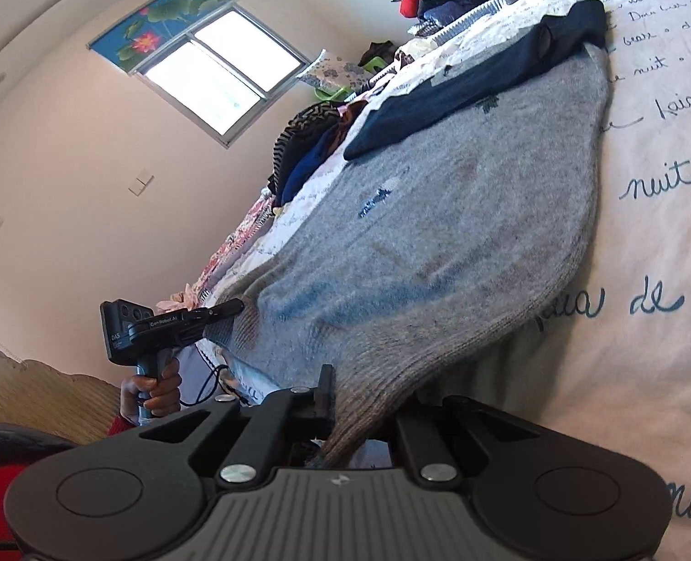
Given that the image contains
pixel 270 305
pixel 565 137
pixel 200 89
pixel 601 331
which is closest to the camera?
pixel 601 331

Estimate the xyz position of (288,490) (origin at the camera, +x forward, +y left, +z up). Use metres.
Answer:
(0.050, 0.010, -0.036)

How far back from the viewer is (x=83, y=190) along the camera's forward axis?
1.64 metres

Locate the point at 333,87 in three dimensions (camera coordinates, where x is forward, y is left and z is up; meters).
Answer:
(2.259, 0.086, 1.443)

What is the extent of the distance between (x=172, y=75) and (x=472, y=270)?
8.866 ft

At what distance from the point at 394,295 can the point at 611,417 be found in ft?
0.47

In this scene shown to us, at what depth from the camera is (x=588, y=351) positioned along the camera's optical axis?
0.326ft

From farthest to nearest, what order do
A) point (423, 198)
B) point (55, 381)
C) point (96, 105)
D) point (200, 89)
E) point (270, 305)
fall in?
1. point (200, 89)
2. point (96, 105)
3. point (55, 381)
4. point (270, 305)
5. point (423, 198)

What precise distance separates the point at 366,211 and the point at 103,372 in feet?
7.06

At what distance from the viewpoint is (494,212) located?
0.612ft

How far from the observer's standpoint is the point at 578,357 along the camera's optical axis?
0.10 meters

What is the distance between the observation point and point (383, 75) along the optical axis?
4.187 feet

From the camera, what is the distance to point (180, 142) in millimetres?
1998

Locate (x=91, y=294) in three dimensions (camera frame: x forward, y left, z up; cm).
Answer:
(168.7, 156.9, -7.3)

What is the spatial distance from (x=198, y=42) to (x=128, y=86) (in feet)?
2.22

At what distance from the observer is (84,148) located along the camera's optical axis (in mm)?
1625

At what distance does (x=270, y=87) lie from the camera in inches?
92.73

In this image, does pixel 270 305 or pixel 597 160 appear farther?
pixel 270 305

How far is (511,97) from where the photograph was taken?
0.26 m

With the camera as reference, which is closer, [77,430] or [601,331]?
[601,331]

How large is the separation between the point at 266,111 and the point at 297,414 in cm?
263.7

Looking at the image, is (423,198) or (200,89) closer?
(423,198)

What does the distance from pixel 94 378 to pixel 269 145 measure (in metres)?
1.96
